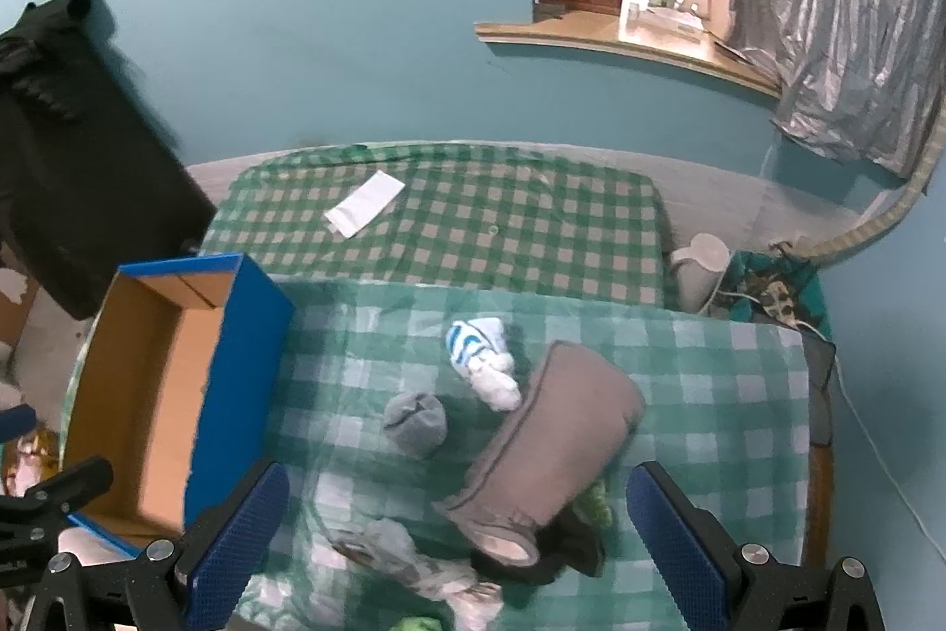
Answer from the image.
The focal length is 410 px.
Question: To look directly at the white jug, should a person sharing the camera's viewpoint turn right or left?
Answer: right

Question: Gust hitting the white jug on its centre-facing side: would it move left or right in the photo?
Answer: right

Question: Rebuilding this photo as paper cutout layers, should the white jug be placed behind the blue-and-white striped sock at pixel (482, 358)?
Answer: yes

